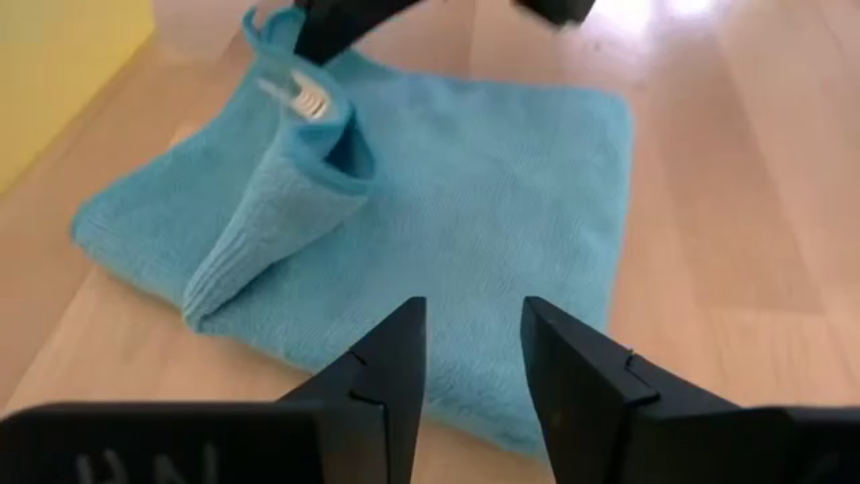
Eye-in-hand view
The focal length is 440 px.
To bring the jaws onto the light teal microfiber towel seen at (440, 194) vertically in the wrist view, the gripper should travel 14 millimeters up.
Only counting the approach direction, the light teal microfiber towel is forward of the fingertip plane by 80 millimeters.
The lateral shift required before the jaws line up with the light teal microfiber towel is 8 millimeters to the left.
